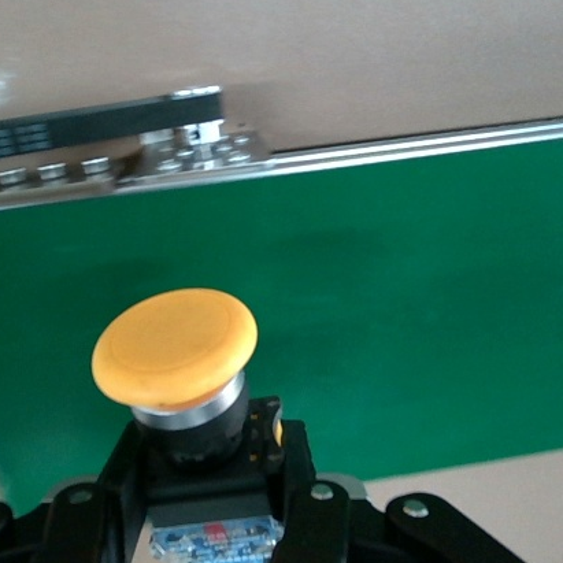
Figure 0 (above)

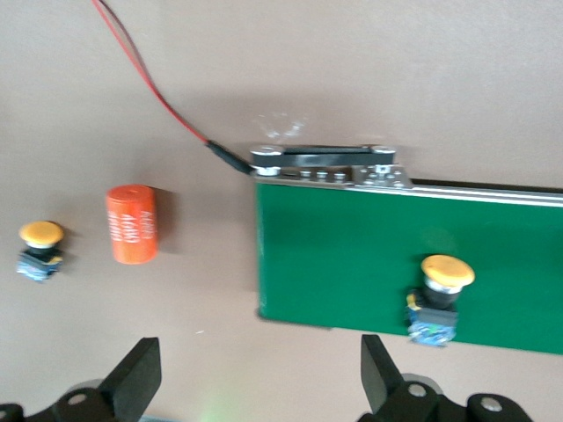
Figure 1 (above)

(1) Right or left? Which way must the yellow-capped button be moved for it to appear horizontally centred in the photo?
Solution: left
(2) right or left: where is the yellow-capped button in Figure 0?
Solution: left
